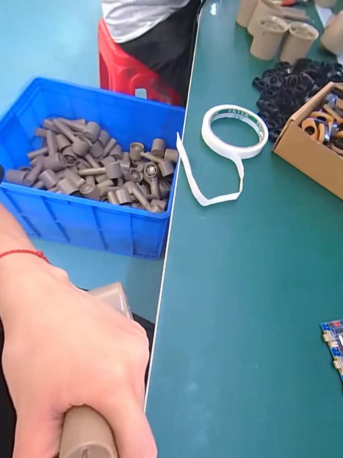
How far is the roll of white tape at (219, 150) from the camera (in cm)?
34.7
